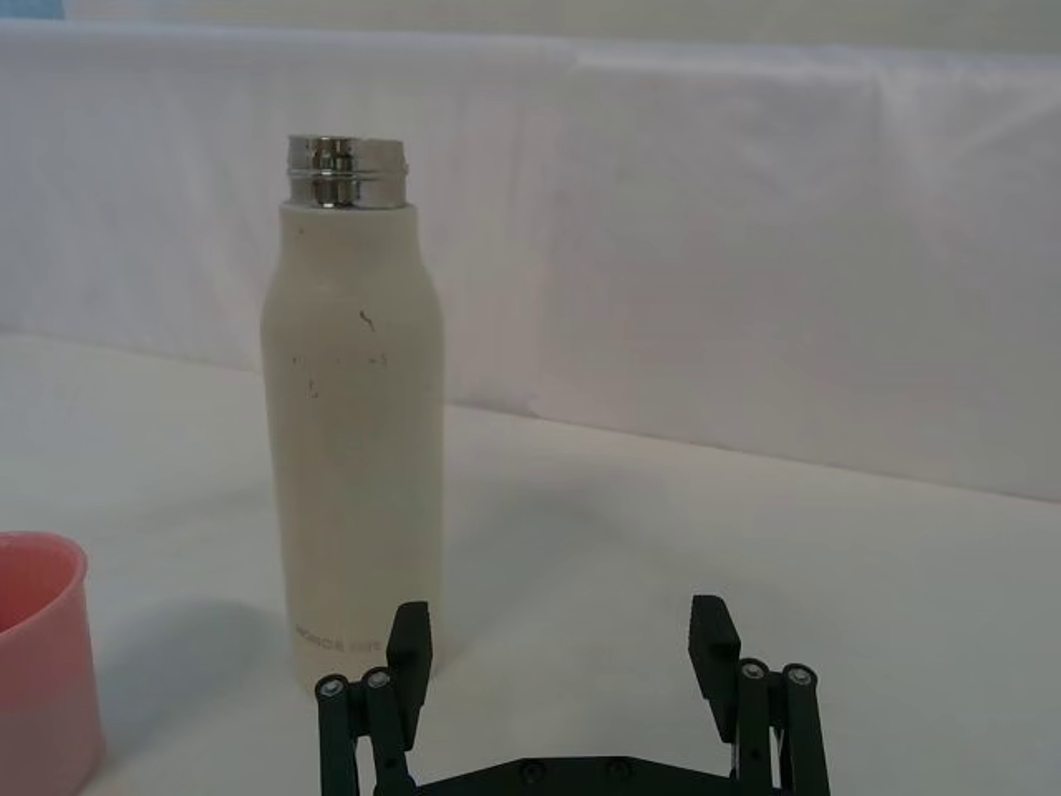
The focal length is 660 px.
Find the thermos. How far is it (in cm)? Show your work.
Pixel: (357, 417)
Edges: (267, 412), (443, 412)
Size in the image = 443 - 267 = 176 px
Physical size ≈ 6.3 cm
Depth = focal length × physical size / size in the image = 660 × 6.3 / 176 = 23.6 cm
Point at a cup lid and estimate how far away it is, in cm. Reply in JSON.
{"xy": [35, 655], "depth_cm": 19.7}
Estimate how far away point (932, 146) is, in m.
0.418
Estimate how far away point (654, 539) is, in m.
0.407
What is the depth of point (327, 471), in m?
0.229
